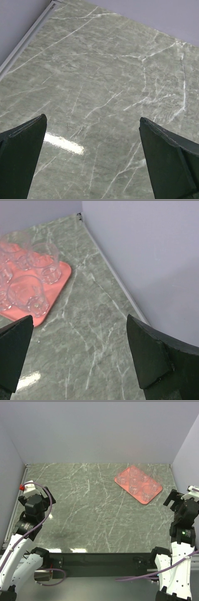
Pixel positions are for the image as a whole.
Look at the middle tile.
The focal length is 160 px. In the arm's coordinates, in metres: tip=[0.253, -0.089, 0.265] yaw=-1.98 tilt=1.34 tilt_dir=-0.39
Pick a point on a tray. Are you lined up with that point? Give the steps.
Tray: at (63, 270)
Where the gripper would land, going straight down: (89, 357)
Error right in the image ≈ -0.076 m
Error up in the image ≈ 0.250 m
Image right, in the arm's axes = (cos(yaw), sin(yaw)) = (cos(-1.98), sin(-1.98)) = (-0.398, -0.917)
Image up, in the arm's axes = (-sin(yaw), cos(yaw)) = (0.917, -0.398)
Move = error right × image right + error up × image up = -0.076 × (-0.398, -0.917) + 0.250 × (0.917, -0.398) = (0.259, -0.030) m
Target = tip + move = (0.253, -0.089) + (0.259, -0.030) = (0.512, -0.119) m
Distance to move = √(0.259² + (-0.030)²) = 0.261 m
Lined up (within 0.02 m)? 0.261 ≥ 0.02, so no
